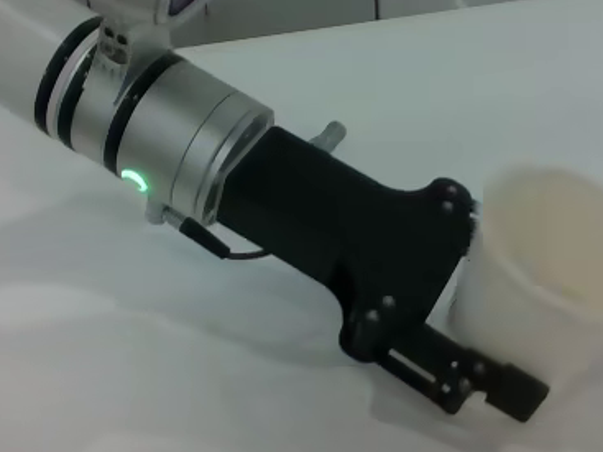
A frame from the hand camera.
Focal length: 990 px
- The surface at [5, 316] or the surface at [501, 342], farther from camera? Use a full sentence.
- Of the pair the surface at [5, 316] and the surface at [501, 342], the one farther out is the surface at [5, 316].
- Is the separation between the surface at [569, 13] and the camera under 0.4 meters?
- no
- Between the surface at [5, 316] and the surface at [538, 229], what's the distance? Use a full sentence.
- The distance from the surface at [5, 316] to the surface at [538, 229] is 0.264 meters.
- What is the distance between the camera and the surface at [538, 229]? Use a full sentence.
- From where the picture was taken, the surface at [538, 229] is about 0.410 meters away.
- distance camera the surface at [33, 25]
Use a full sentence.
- The depth of the surface at [33, 25] is 0.392 meters.
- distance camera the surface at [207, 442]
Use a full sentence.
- In camera coordinates, the surface at [207, 442] has a depth of 0.421 meters.
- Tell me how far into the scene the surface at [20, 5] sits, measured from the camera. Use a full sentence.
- The range from the camera to the surface at [20, 5] is 0.394 meters.
